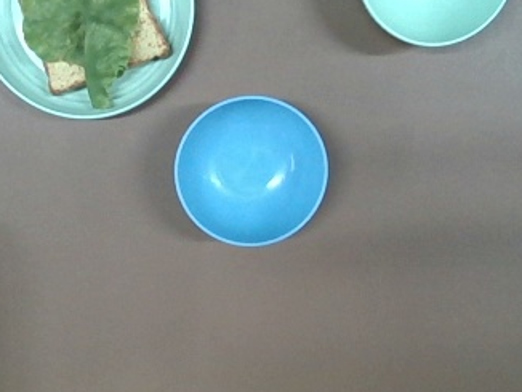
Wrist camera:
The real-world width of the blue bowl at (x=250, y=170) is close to 13.6 centimetres.
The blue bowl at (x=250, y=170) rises 4.8 centimetres from the table.
